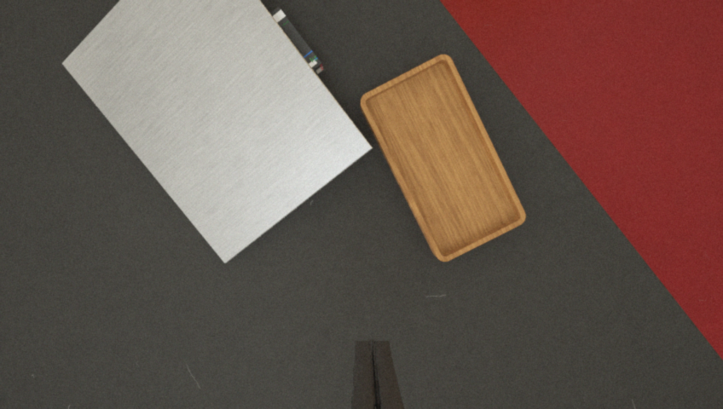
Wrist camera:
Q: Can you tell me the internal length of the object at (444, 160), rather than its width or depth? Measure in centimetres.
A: 12
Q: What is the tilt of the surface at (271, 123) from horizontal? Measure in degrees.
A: 10
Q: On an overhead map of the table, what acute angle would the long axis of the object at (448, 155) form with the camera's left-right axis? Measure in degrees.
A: 63
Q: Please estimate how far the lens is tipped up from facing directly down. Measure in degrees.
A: 4
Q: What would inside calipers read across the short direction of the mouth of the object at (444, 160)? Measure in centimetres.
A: 6
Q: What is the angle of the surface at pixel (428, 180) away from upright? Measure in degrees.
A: 90
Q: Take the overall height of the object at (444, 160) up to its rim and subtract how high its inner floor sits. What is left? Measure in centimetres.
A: 1
